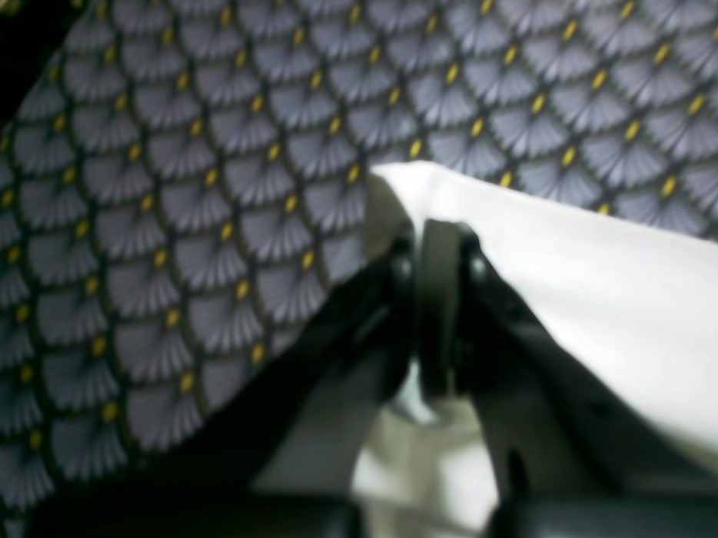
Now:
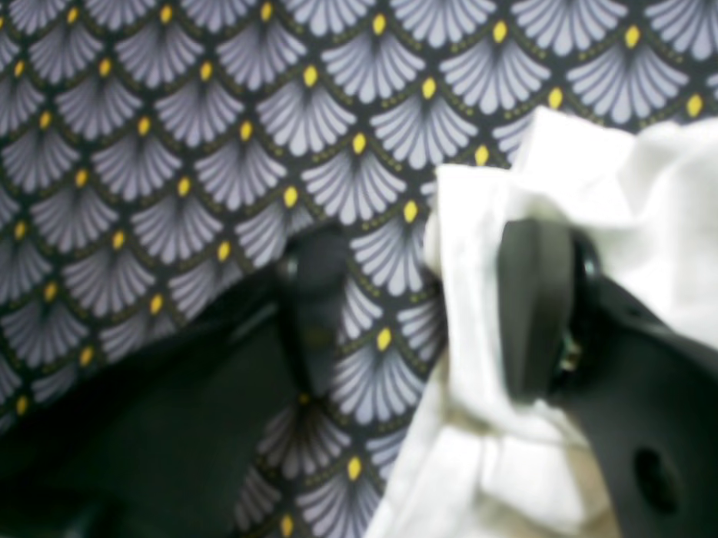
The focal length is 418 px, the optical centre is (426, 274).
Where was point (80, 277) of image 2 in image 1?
[132, 347]
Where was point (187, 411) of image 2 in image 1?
on the gripper
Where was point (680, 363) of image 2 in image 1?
on the gripper
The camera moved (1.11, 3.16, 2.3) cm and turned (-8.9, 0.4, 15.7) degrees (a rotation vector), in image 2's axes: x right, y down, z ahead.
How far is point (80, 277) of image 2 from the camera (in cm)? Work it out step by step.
Match in image 1: (132, 347)
Lens distortion: small
Corrected for the turn = (132, 347) rotated by (8.9, -0.4, -15.7) degrees = (158, 357)
Shift in y = 357 - 277 = 80 px
Pixels from centre = 357 - 274 = 83 px
Depth = (focal length * move down - pixels from centre * move ahead) / shift = (418 * 3.16 - 83 * 2.3) / 80 = (1320.88 - 190.9) / 80 = 1129.98 / 80 = 14.1 cm
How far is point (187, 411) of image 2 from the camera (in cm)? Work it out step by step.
Match in image 1: it moves with the camera, so can't triangulate
Depth by eye ≈ 6.3 cm
